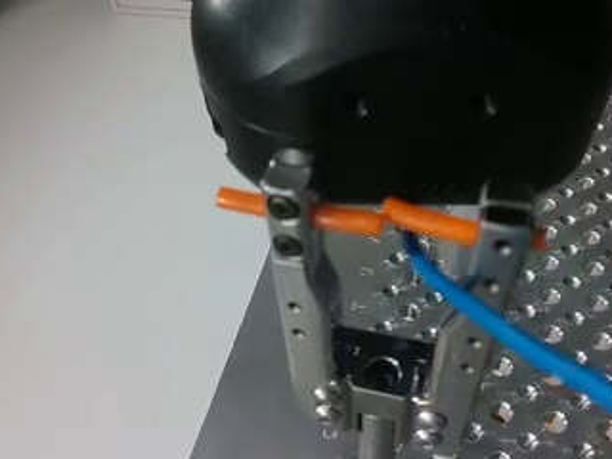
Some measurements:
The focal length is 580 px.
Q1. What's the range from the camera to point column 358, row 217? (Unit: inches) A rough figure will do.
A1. 3 in

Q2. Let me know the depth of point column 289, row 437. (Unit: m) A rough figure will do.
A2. 0.22 m

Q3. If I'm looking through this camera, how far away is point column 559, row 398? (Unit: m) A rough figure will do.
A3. 0.22 m

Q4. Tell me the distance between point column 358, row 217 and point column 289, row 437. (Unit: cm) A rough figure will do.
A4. 17 cm

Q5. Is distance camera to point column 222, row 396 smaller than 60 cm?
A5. Yes

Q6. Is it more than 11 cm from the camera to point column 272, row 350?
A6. Yes

